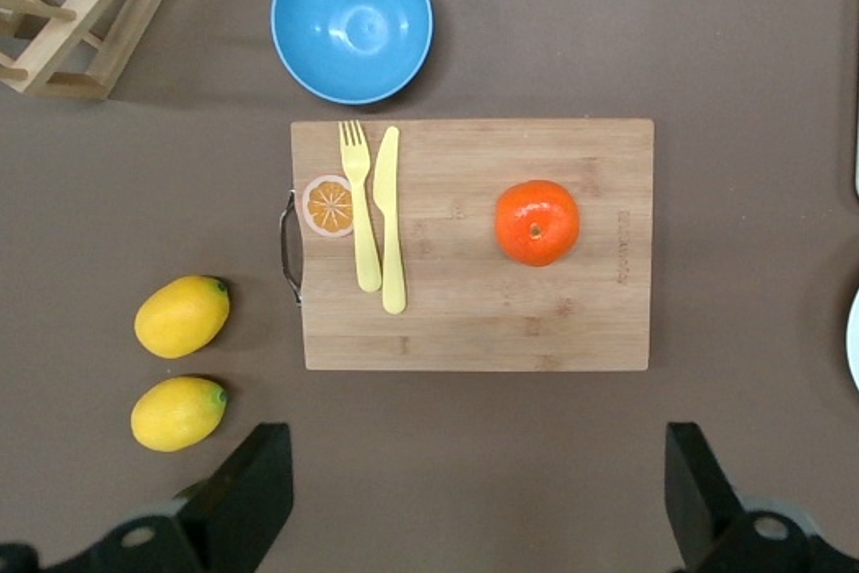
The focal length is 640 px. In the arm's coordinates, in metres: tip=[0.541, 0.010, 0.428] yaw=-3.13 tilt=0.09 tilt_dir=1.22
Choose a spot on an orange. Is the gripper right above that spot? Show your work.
Orange: at (535, 223)
Where the gripper would land: (522, 193)
Error right in the picture ≈ 0.011 m
Error up in the picture ≈ -0.023 m
Picture right, in the arm's axes = (cos(yaw), sin(yaw)) = (cos(-3.13), sin(-3.13)) = (-1.000, -0.012)
Picture up, in the arm's axes = (-sin(yaw), cos(yaw)) = (0.012, -1.000)
Move = error right × picture right + error up × picture up = 0.011 × (-1.000, -0.012) + (-0.023) × (0.012, -1.000) = (-0.011, 0.023) m
Target = tip + move = (0.541, 0.010) + (-0.011, 0.023) = (0.530, 0.033) m
Length of the move = √((-0.011)² + 0.023²) = 0.025 m
Lined up (within 0.02 m)? 0.025 ≥ 0.02, so no
